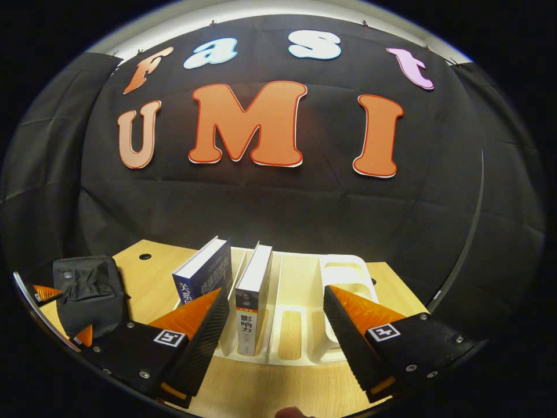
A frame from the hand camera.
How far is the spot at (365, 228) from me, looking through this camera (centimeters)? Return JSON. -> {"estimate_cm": 55.3}
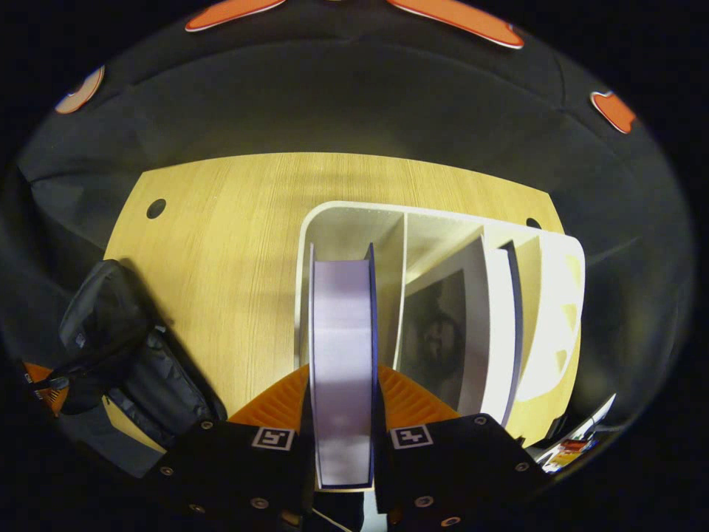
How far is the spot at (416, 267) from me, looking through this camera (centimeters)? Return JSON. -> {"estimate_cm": 32.4}
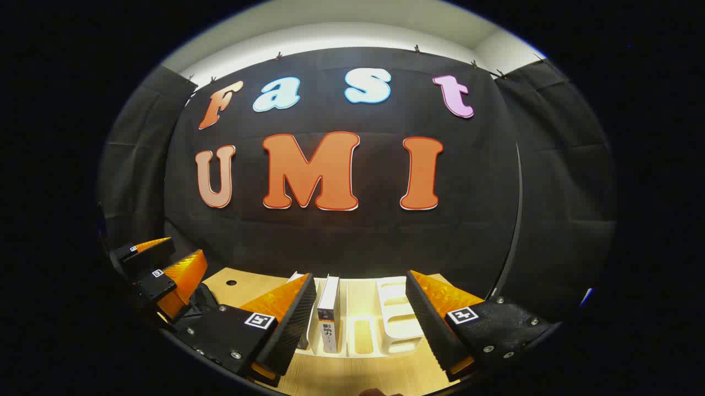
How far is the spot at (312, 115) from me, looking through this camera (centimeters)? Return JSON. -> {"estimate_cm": 54.7}
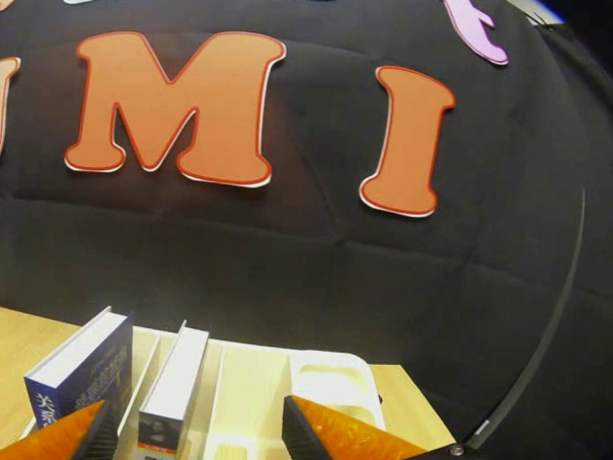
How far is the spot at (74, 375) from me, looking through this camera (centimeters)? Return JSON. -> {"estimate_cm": 15.1}
